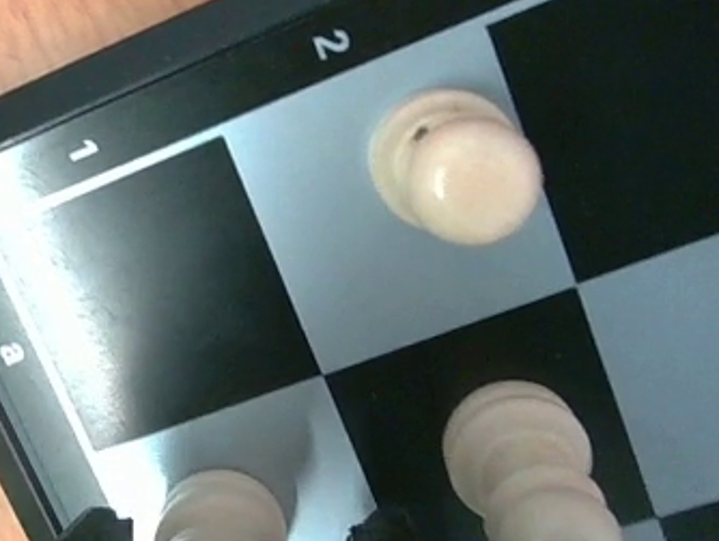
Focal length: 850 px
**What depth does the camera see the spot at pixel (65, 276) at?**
Around 10.0 centimetres

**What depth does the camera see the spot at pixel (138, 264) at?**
Around 10.0 centimetres

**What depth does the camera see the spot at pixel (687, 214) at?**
Around 10.0 centimetres

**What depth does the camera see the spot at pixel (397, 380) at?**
Around 10.4 centimetres

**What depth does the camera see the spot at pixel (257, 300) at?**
Around 10.2 centimetres

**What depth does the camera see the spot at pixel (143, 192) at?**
Around 9.8 centimetres

